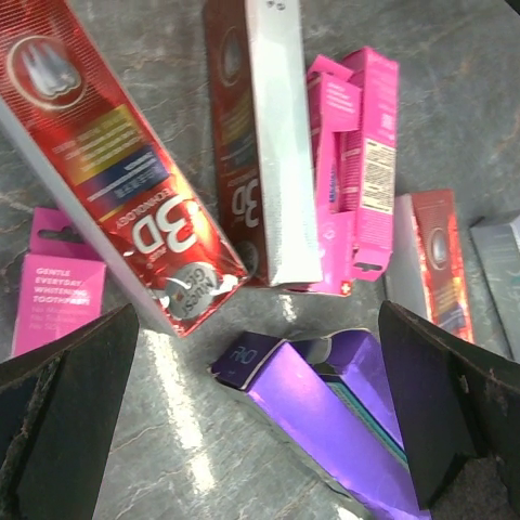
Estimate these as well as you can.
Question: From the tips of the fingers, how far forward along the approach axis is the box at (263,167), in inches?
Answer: Approximately 4.5 in.

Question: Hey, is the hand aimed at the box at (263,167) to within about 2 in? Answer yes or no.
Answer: Yes.

